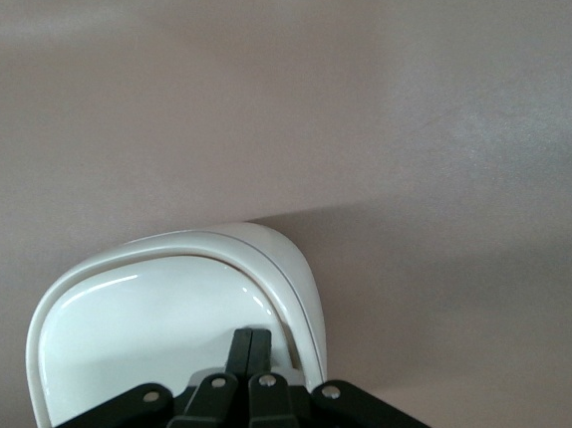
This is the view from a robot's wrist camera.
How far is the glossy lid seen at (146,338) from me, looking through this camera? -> 6.2 in
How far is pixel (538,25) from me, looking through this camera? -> 10.1 in
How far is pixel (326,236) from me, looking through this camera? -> 11.2 in
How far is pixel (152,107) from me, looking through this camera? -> 11.7 in
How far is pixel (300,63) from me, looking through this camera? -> 11.0 in
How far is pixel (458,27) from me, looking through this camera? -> 10.4 in
